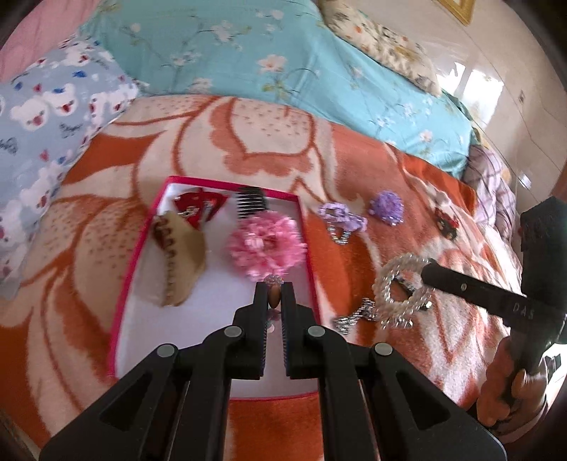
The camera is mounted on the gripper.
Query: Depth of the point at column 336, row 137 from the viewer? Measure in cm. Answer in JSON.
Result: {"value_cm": 50.2}
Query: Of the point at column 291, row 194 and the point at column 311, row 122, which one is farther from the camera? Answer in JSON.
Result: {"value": "point at column 311, row 122"}
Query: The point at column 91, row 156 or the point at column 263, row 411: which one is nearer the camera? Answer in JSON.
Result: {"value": "point at column 263, row 411"}
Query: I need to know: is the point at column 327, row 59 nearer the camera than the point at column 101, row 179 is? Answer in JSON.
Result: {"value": false}
